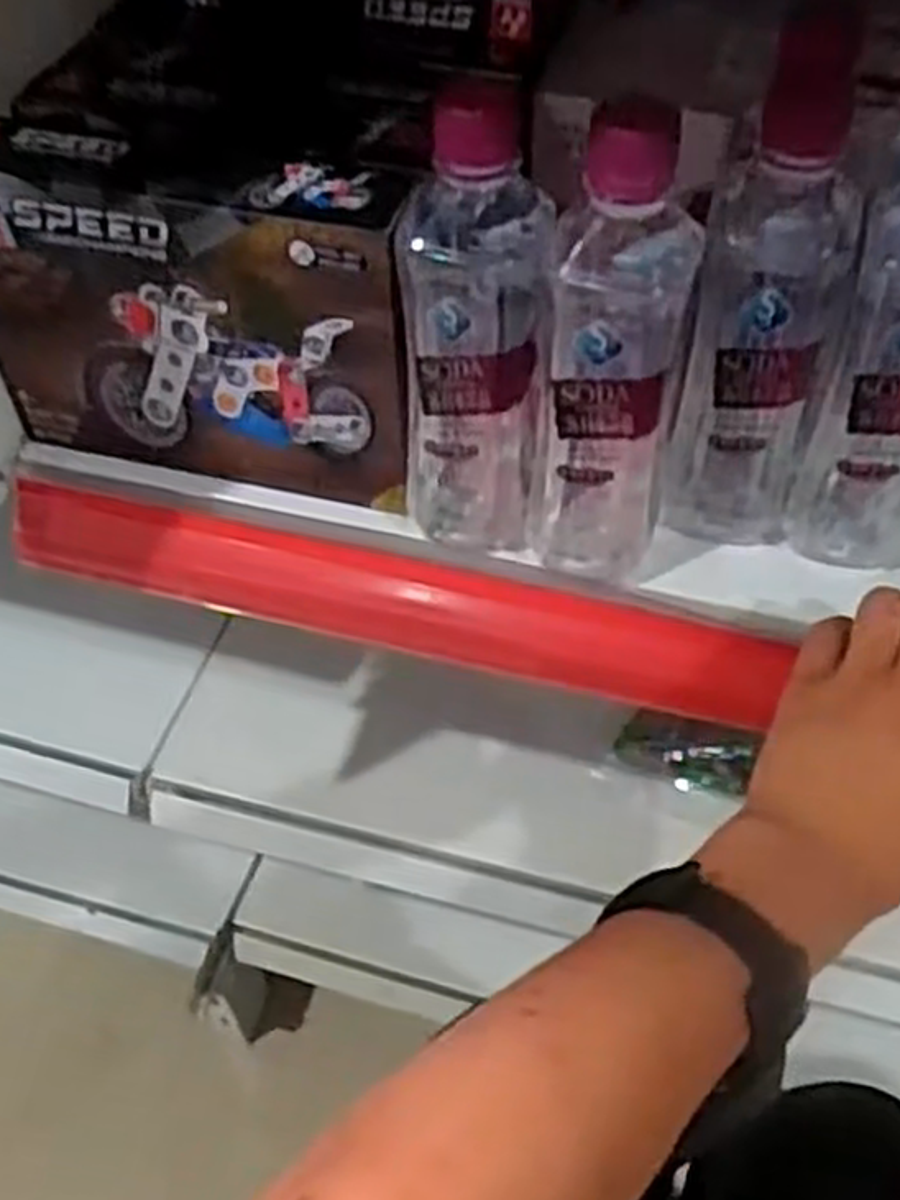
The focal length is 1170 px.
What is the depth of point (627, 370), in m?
0.446
